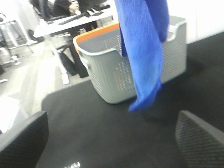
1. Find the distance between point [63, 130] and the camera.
about 47.1cm
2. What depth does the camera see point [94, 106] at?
about 52.0cm
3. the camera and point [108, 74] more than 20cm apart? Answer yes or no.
yes
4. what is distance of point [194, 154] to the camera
about 8.8cm
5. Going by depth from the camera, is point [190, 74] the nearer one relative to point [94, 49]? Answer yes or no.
yes
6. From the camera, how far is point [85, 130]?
about 45.4cm
